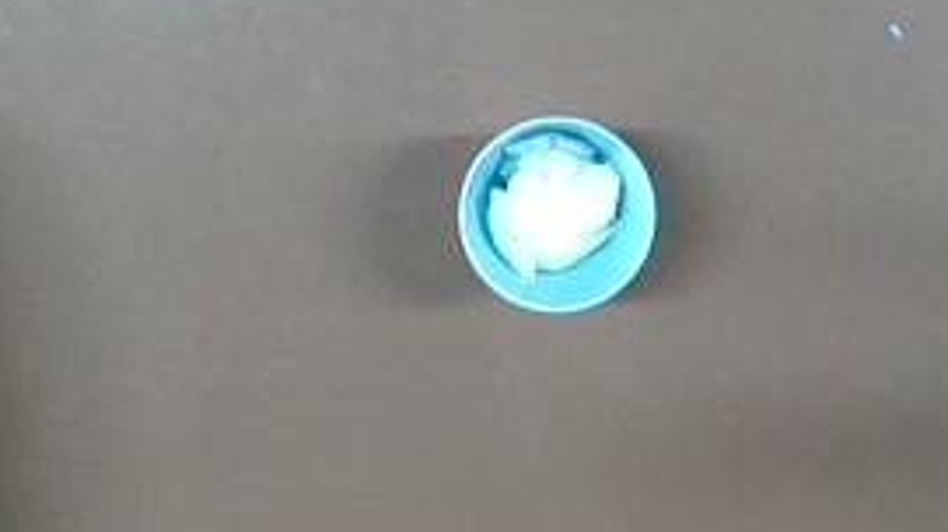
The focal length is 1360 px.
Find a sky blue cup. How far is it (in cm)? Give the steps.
Pixel: (606, 271)
Edges: (557, 117), (557, 313)
Apparent span = 313 − 117 = 196 px
Actual span ≈ 8.3 cm
Distance from the camera = focal length × actual span / apparent span = 1360 × 8.3 / 196 = 57.6 cm
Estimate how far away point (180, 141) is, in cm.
60.9
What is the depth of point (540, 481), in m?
0.637
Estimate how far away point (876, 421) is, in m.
0.630
